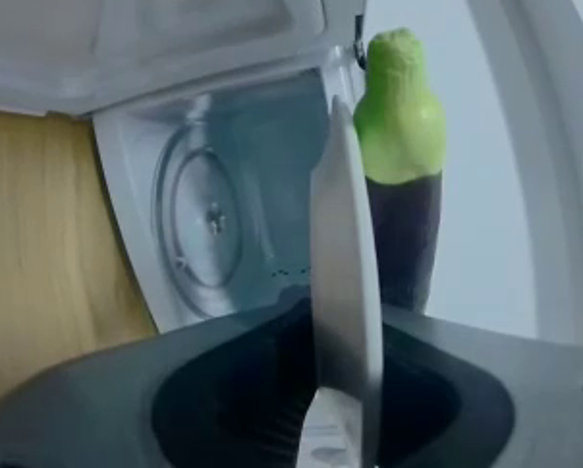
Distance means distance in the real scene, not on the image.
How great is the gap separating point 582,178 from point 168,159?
0.782 metres

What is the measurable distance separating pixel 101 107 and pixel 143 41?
0.111 m

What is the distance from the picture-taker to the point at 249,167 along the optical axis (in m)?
0.487

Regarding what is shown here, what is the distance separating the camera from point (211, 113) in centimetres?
38.7

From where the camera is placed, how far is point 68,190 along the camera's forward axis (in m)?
0.221

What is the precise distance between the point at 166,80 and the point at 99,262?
175 millimetres

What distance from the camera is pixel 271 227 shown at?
0.523 metres

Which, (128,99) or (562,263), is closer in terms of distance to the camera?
(128,99)

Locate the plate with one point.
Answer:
(342, 231)

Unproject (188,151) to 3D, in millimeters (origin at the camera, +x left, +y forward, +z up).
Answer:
(126, 334, 94)

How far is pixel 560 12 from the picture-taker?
1.106ft

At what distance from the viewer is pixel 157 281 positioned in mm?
275

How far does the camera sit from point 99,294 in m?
0.247

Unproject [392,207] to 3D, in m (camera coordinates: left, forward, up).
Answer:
(-0.037, 0.101, 0.009)

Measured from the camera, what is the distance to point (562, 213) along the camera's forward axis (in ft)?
1.600

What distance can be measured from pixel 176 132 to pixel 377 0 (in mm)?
592

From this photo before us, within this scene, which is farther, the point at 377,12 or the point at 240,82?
the point at 377,12

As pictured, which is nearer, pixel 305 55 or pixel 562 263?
pixel 305 55

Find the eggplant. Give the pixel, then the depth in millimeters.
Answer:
(396, 144), 90 millimeters
